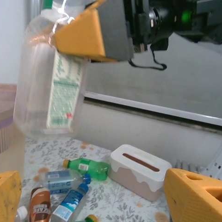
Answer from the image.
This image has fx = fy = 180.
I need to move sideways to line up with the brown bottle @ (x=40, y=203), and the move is 5 inches to the left.
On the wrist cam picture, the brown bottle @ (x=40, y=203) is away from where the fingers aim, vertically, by 13 inches down.
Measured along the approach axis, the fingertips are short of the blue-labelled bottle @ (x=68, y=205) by 9 inches.
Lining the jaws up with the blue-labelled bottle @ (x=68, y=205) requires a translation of 2 inches to the left and 13 inches down.
